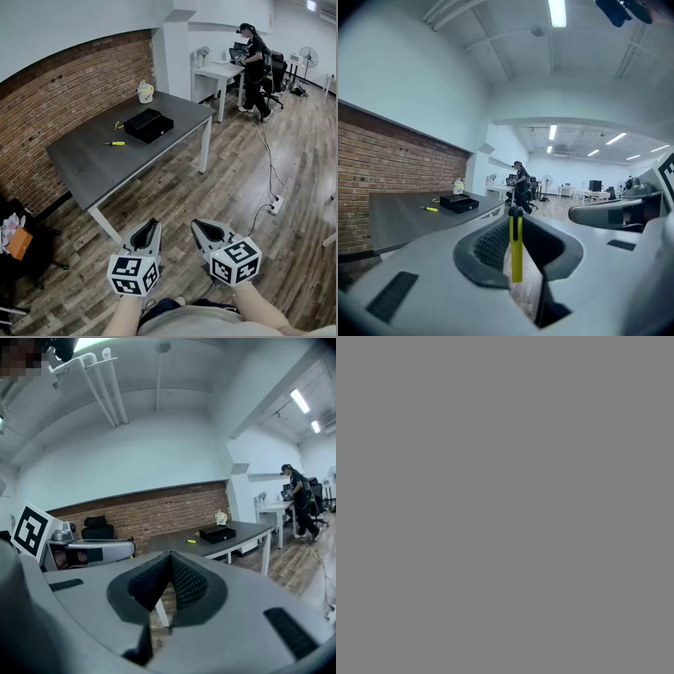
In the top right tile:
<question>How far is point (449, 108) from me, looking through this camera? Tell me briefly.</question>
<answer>Point (449, 108) lies at roughly 1.146 metres from the camera.</answer>
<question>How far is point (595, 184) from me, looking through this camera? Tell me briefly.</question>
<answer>Point (595, 184) lies at roughly 3.054 metres from the camera.</answer>
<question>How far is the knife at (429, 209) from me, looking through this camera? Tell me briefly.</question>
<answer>The knife at (429, 209) lies at roughly 0.587 metres from the camera.</answer>
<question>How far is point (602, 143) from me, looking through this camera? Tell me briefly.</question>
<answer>Point (602, 143) lies at roughly 3.593 metres from the camera.</answer>
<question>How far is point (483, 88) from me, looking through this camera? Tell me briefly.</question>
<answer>Point (483, 88) lies at roughly 1.706 metres from the camera.</answer>
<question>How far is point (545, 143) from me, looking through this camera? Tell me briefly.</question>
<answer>Point (545, 143) lies at roughly 5.103 metres from the camera.</answer>
